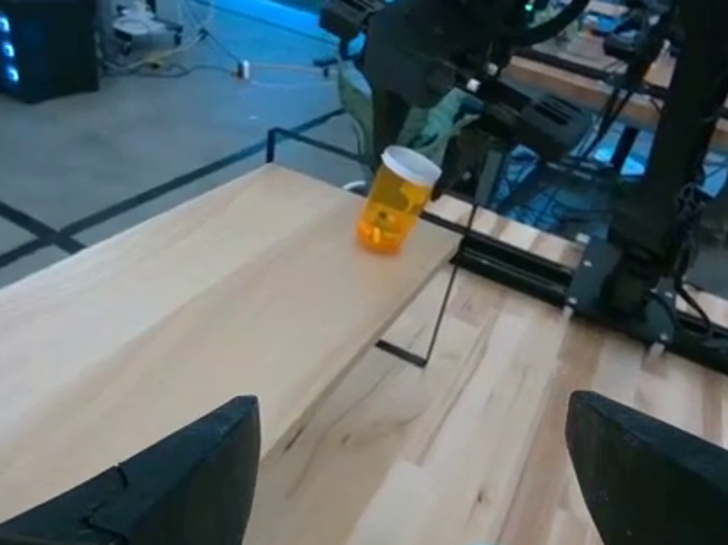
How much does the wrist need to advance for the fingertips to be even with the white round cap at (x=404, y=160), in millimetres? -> About 315 mm, forward only.
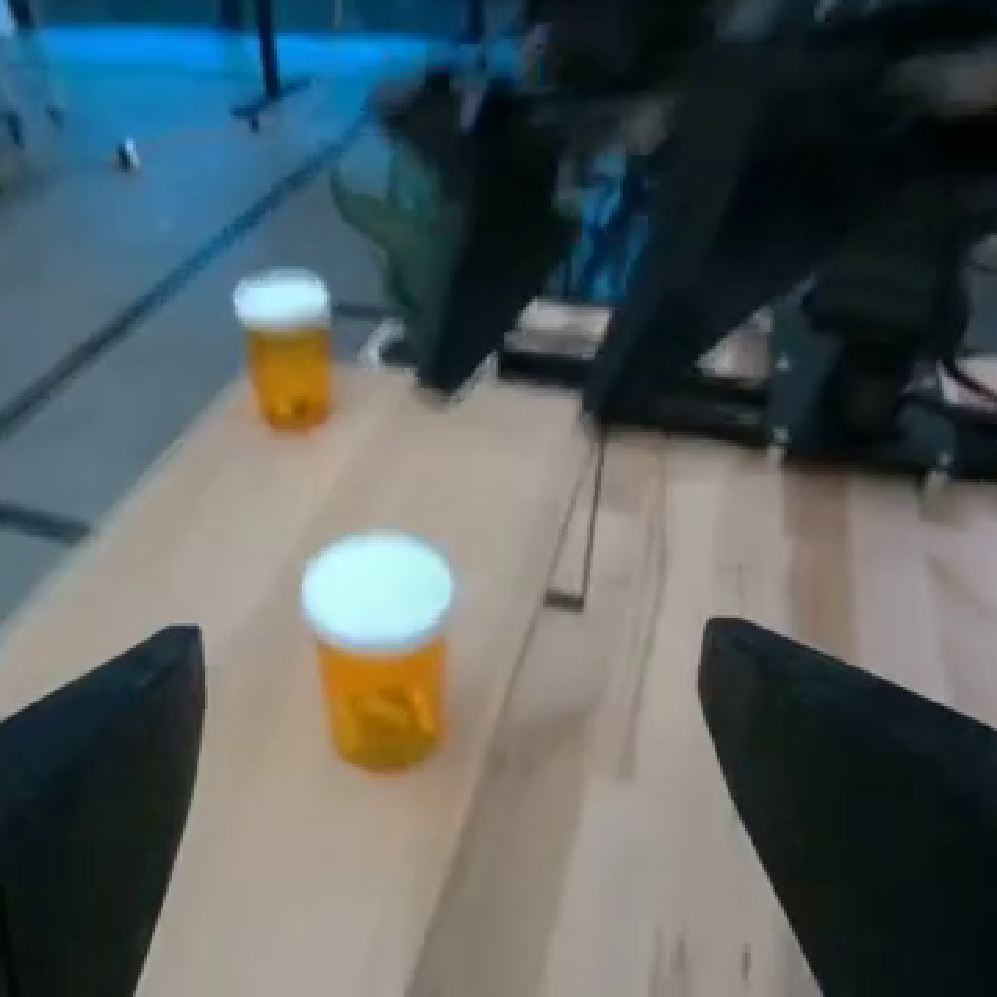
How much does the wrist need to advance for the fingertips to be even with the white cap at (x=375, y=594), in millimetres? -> About 146 mm, forward only.
